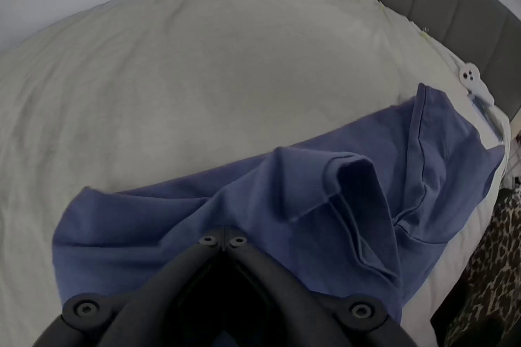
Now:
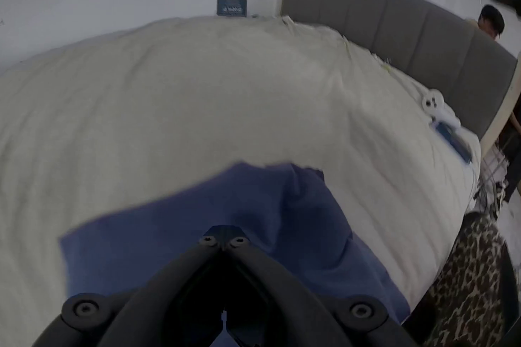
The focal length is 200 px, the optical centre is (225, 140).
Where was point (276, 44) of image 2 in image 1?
[315, 1]
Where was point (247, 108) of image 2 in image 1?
[302, 52]
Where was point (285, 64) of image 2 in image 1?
[329, 19]
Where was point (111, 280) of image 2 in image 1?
[167, 236]
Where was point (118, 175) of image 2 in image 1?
[167, 112]
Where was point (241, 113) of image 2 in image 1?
[297, 56]
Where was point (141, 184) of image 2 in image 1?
[198, 120]
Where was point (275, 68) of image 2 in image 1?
[320, 21]
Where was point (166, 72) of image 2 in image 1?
[207, 18]
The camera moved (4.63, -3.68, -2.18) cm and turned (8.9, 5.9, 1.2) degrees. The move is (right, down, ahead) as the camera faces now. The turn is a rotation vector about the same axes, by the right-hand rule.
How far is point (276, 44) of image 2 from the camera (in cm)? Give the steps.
Same point in image 1: (315, 1)
Lens distortion: too large to triangulate
Depth ≈ 54.2 cm
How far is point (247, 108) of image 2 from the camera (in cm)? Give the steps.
Same point in image 1: (302, 52)
Lens distortion: too large to triangulate
Depth ≈ 30.3 cm
